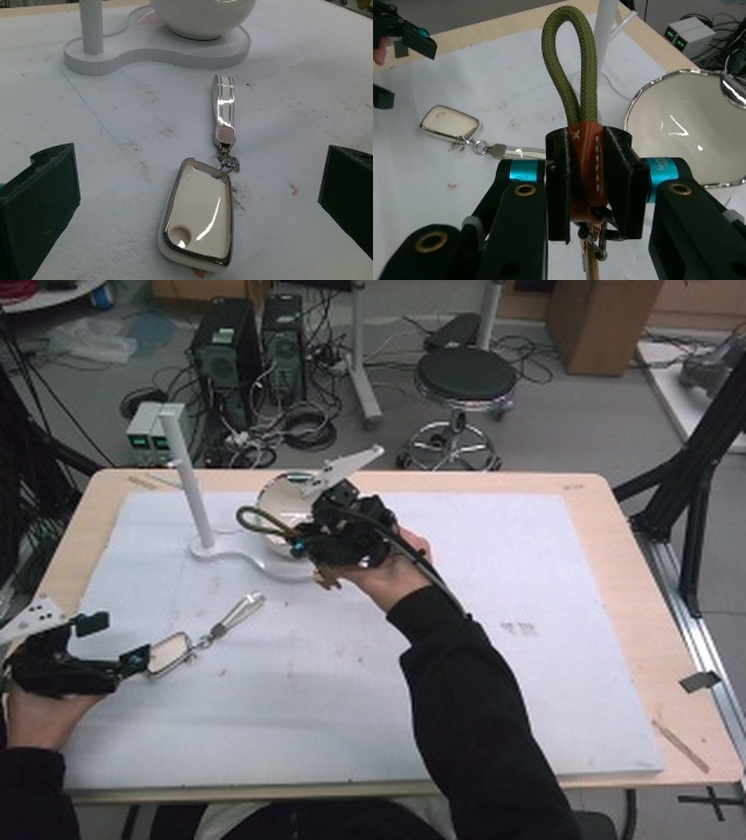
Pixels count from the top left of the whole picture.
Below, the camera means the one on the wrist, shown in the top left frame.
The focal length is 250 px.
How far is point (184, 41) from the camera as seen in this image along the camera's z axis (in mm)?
311

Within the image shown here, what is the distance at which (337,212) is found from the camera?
78mm

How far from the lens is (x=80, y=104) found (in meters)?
0.218

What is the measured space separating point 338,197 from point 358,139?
219 mm

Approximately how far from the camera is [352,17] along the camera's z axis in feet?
1.932

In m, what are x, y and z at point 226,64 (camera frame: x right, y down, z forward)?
(0.048, -0.091, 0.308)

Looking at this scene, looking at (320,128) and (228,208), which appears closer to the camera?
(228,208)

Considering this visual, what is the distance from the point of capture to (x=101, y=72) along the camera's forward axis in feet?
0.828

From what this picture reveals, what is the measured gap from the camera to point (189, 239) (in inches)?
5.49

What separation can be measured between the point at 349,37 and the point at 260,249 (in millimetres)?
482

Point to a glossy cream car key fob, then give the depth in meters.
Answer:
[197, 220], 0.150 meters

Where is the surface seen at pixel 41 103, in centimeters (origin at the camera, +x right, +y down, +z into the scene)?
(-12.5, -3.1, 21.0)

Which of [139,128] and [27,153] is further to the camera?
[139,128]

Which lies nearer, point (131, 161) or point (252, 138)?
point (131, 161)

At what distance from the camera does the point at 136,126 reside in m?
0.212

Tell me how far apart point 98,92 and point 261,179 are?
163mm

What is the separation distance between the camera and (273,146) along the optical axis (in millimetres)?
226

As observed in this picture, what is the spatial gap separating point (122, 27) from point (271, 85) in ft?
0.637
